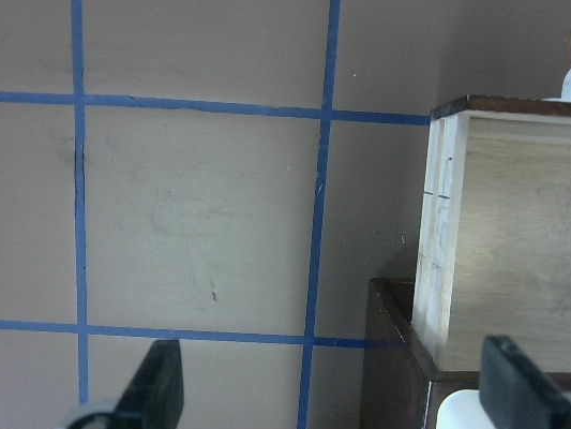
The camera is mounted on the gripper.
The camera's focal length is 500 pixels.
How far does the camera sit from the spot at pixel (x=528, y=291)? [metres] A rough figure will do.
=> It's roughly 0.39 m from the lens.
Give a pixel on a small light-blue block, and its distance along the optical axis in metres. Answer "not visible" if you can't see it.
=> not visible
Tell me how much more distant the spot at pixel (x=35, y=152) is than the drawer at (x=535, y=243). [metres] A rough figure will do. Answer "not visible" if you can't see it.
=> 0.11 m farther.
